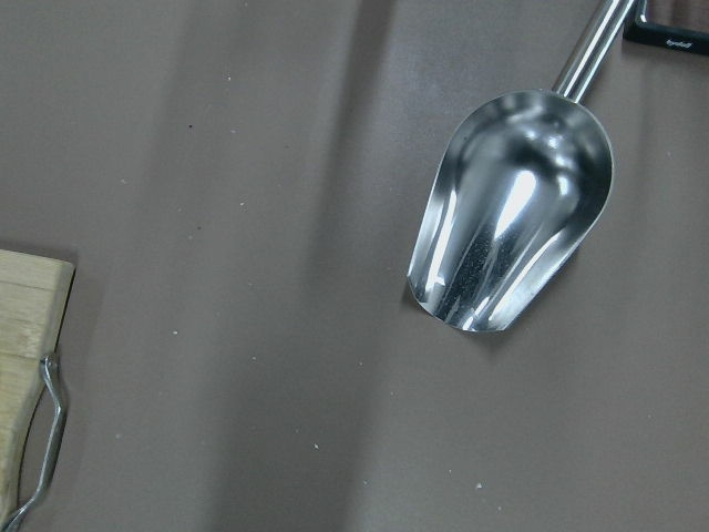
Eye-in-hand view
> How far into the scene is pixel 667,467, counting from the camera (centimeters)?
29.8 cm
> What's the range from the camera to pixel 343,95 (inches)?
13.7 in
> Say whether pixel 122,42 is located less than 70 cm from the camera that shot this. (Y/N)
Y
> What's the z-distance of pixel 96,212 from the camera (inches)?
13.8 in
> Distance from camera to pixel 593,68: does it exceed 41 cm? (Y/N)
N
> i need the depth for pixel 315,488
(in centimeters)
31.2 cm
